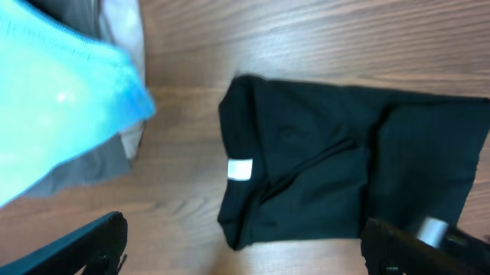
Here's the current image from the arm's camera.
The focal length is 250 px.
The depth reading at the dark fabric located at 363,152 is 33.6 cm.
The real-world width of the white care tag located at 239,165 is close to 3.2 cm.
